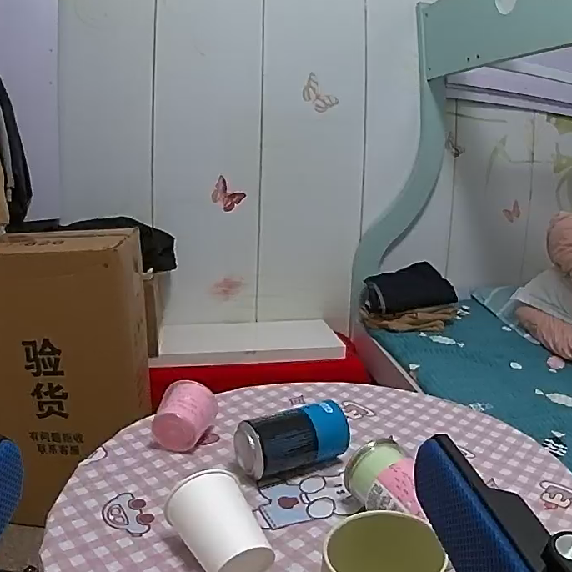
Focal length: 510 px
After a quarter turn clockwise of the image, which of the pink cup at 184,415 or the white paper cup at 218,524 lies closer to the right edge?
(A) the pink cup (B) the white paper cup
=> A
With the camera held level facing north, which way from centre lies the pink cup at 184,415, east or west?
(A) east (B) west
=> B
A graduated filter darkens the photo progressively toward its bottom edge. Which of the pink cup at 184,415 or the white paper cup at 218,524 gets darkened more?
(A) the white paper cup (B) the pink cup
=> A
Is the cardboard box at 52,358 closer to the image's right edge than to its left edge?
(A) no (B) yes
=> A
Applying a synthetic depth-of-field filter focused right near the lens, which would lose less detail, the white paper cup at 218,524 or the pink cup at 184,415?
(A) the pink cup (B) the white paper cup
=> B
